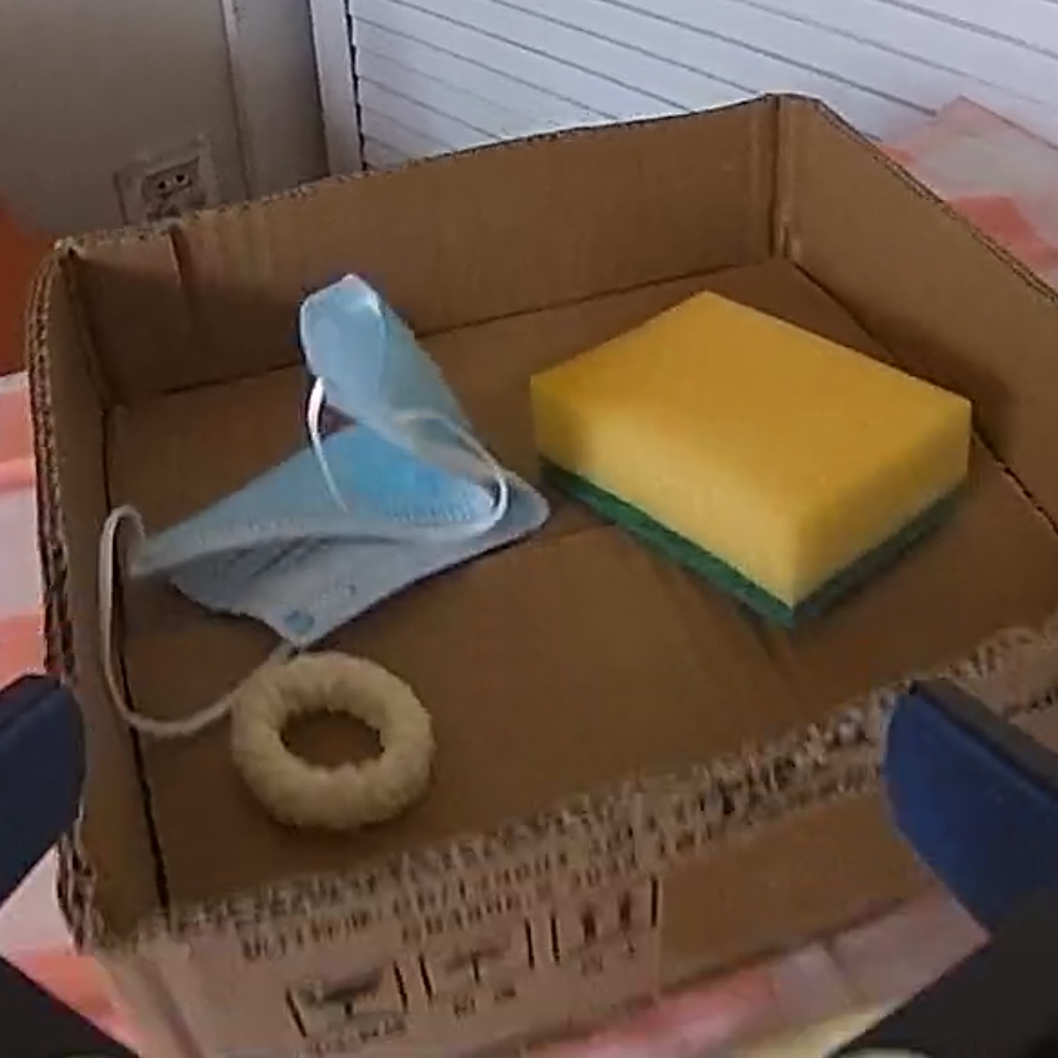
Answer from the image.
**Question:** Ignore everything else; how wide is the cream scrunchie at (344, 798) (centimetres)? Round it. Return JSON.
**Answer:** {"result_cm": 4}

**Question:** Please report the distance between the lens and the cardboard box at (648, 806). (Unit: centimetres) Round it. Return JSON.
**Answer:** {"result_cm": 21}

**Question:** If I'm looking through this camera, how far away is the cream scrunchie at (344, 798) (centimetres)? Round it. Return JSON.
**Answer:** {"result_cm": 27}

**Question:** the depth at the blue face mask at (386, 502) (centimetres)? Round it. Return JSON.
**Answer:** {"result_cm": 34}

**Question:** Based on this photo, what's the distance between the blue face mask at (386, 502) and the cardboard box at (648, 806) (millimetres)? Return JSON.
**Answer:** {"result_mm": 141}

